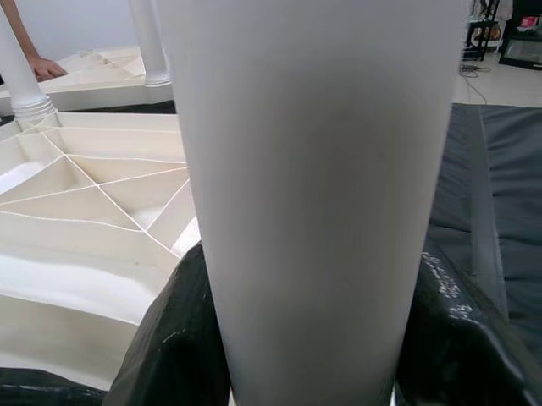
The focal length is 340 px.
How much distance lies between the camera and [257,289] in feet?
0.178

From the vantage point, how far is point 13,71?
1.523ft

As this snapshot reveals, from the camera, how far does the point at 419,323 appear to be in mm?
57

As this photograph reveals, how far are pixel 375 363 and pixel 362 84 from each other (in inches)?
1.87

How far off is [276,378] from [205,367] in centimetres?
1.3

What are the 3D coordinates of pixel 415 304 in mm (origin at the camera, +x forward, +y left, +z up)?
(58, -25, -18)

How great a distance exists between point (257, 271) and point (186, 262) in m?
0.022

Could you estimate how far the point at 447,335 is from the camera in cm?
5.4

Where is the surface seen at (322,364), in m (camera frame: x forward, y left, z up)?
(0.057, -0.009, -0.028)

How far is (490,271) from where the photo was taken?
275mm

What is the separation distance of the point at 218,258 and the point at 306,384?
0.090ft

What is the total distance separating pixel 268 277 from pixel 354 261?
1.3 cm

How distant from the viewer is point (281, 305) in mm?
54

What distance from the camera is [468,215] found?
13.52 inches

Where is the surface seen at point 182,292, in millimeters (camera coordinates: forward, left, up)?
(62, 16, -17)

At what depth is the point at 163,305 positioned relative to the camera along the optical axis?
0.061 meters

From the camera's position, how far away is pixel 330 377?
0.191 ft
